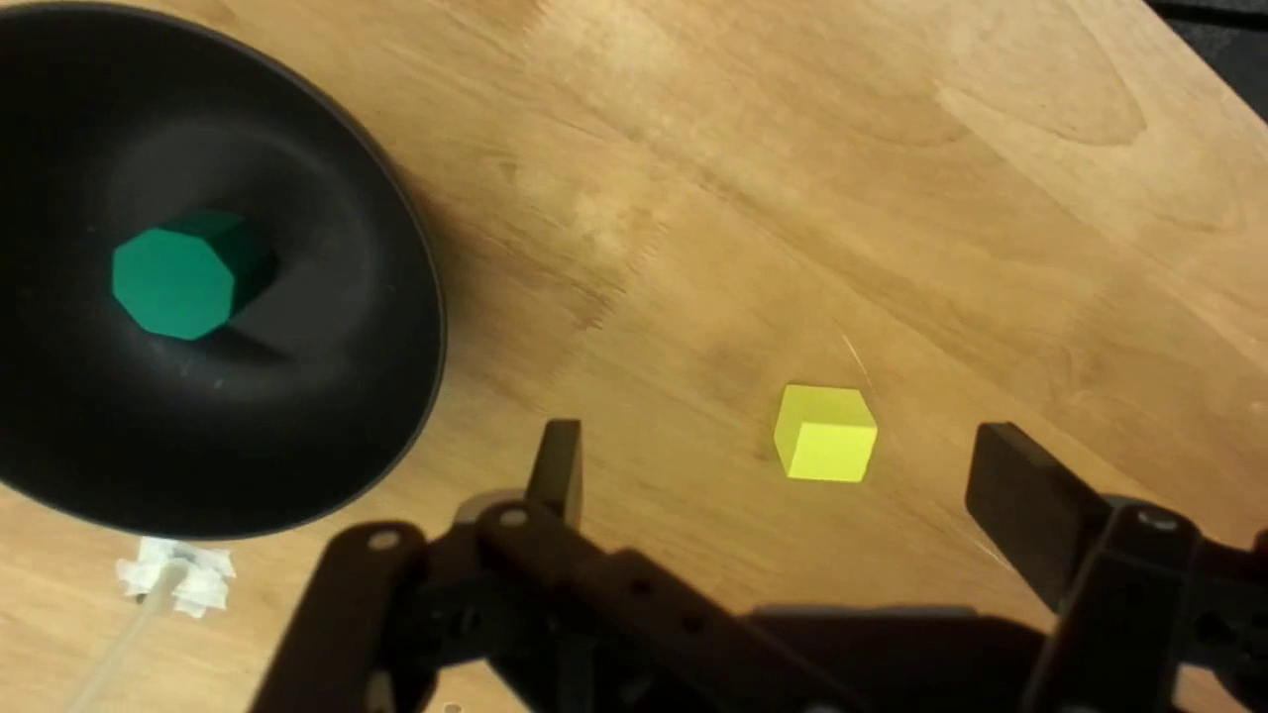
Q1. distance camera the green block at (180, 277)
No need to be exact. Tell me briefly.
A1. The depth of the green block at (180, 277) is 0.24 m.

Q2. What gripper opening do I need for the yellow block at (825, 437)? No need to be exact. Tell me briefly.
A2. Side to side, the width of the yellow block at (825, 437) is about 0.04 m.

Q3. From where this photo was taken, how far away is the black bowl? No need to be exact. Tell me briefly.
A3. Measured from the camera, the black bowl is 0.28 m away.

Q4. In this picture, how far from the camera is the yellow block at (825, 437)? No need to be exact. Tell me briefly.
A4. The distance between the lens and the yellow block at (825, 437) is 0.31 m.

